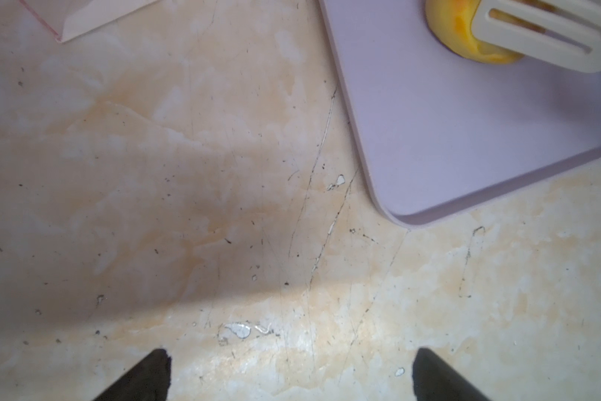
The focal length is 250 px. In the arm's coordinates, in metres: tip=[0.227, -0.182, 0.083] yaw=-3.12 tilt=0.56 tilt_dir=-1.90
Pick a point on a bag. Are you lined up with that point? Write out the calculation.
Bag: pixel (90, 15)
Spot straight below the gripper: (264, 308)
Offset right in the image ≈ -0.101 m
Offset up in the image ≈ 0.161 m
Image right, in the arm's axes = (cos(yaw), sin(yaw)) = (cos(-3.12), sin(-3.12)) = (-1.000, -0.022)
Image up, in the arm's axes = (-sin(yaw), cos(yaw)) = (0.022, -1.000)
Move = offset right * image right + offset up * image up = -0.101 * (-1.000, -0.022) + 0.161 * (0.022, -1.000) = (0.105, -0.159) m
New position = tip + move = (0.227, -0.182) + (0.105, -0.159) = (0.332, -0.341) m
Distance to move = sqrt(0.105^2 + (-0.159)^2) = 0.191 m
Lined up (within 0.02 m)? 0.191 >= 0.02, so no
